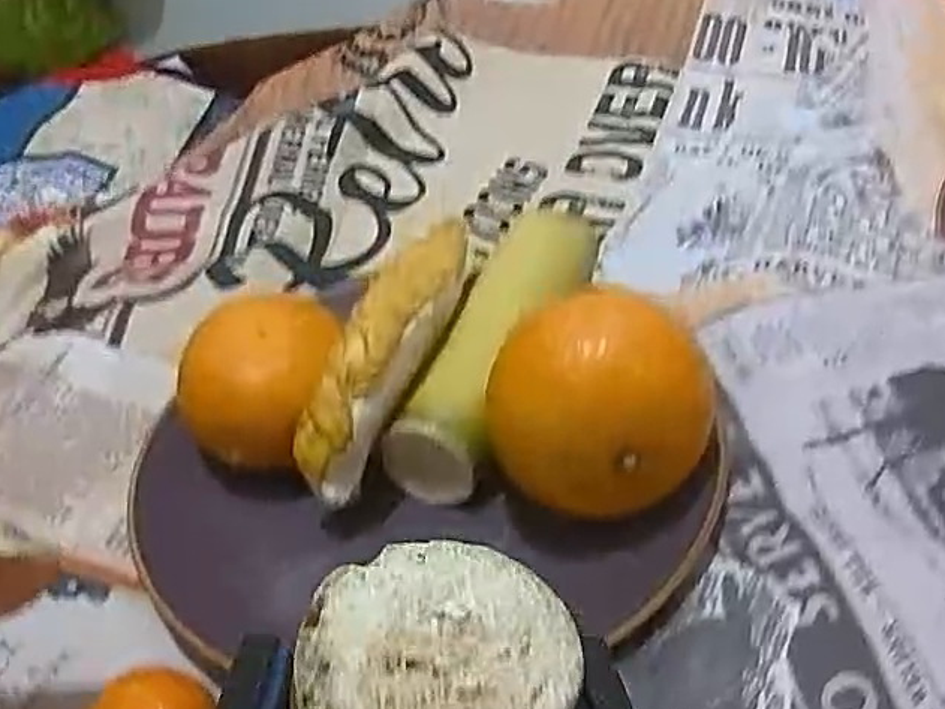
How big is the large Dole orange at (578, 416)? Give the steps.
Actual span ≈ 6.4 cm
Endpoints: (495, 458), (700, 355)
Span in pixels = √((700 − 495)² + (458 − 355)²) = 229 px
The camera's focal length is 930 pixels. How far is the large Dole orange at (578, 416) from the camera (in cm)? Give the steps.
Distance = focal length × actual span ÷ span in pixels = 930 × 6.4 ÷ 229 = 26.0 cm
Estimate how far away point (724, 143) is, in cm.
46.4
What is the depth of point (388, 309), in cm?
28.3
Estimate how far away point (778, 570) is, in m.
0.251
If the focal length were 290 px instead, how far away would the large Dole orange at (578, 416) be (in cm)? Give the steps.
Distance = focal length × actual span ÷ span in pixels = 290 × 6.4 ÷ 229 = 8.1 cm
